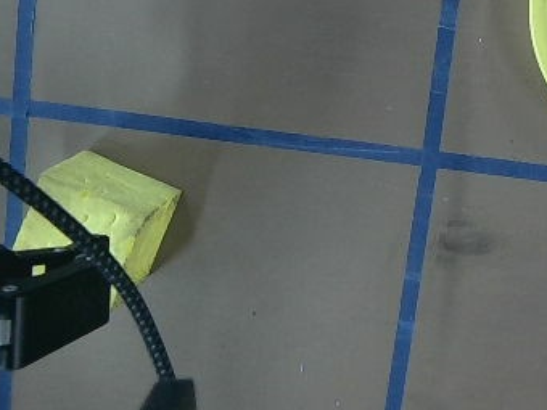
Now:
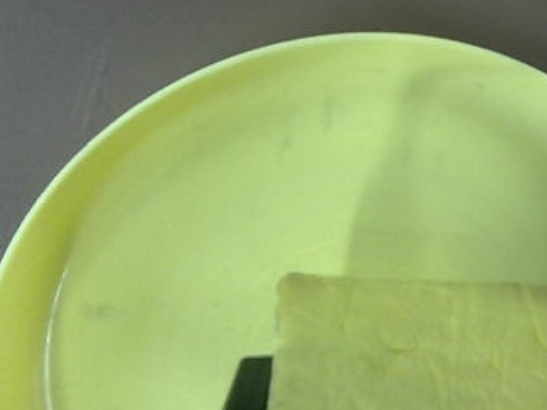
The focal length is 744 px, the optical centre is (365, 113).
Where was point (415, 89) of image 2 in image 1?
out of view
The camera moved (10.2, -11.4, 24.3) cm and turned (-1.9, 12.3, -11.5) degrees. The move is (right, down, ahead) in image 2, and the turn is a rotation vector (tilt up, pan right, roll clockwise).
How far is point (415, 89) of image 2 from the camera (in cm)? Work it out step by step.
Same point in image 1: out of view, so can't triangulate
Estimated depth ≈ 18.8 cm
